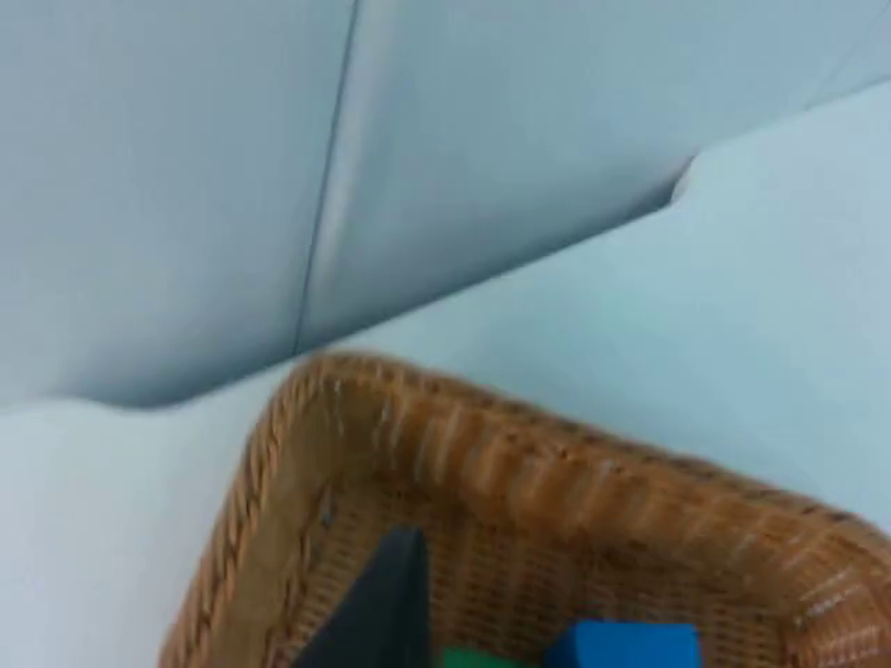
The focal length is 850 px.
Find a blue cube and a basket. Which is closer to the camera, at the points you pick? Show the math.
Blue cube: pixel (623, 649), depth: about 33.2 cm
Basket: pixel (461, 447), depth: about 37.7 cm
Comparison: 33.2 < 37.7
Closer to the camera: blue cube
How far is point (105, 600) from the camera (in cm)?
35.4
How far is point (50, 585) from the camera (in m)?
0.352
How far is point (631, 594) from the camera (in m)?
0.399
